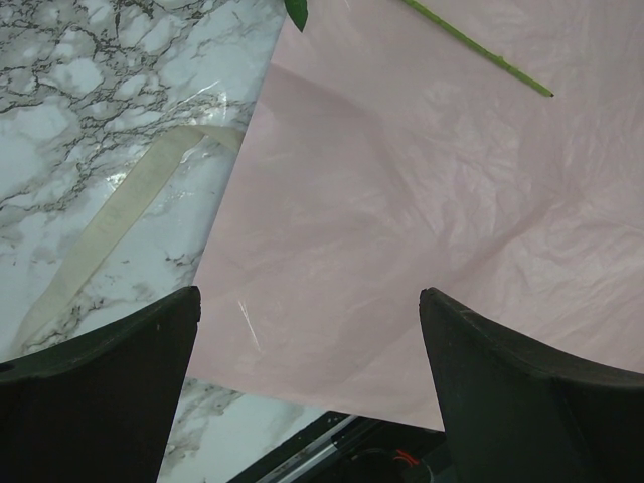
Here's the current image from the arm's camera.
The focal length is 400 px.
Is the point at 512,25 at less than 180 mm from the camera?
no
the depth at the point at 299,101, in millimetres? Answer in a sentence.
In camera coordinates, the point at 299,101 has a depth of 307 mm.
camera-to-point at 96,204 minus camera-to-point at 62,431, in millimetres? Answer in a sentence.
The additional distance from the camera to the point at 96,204, beyond the point at 62,431, is 229 mm.
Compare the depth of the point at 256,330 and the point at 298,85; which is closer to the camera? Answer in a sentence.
When the point at 256,330 and the point at 298,85 are compared by distance to the camera, the closer is the point at 298,85.
